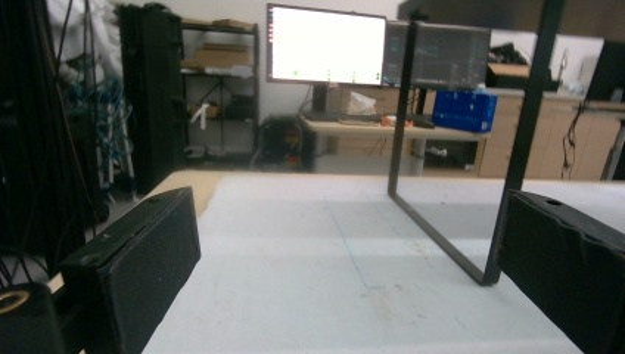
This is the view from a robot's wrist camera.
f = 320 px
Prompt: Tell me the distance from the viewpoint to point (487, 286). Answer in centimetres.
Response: 22.6 centimetres.

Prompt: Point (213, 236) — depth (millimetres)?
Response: 277 millimetres.

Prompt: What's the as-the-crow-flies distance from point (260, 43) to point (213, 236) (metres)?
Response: 2.829 metres.

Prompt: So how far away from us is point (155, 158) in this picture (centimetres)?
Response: 210.3 centimetres.

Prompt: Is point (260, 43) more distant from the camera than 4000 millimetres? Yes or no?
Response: No.

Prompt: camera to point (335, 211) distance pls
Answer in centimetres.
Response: 34.6 centimetres.

